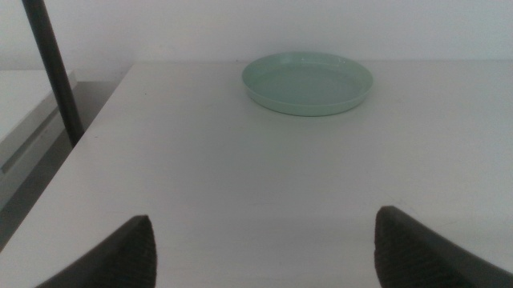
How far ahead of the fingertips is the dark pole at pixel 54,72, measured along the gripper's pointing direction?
approx. 30.0 centimetres
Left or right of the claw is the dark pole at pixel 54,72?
left
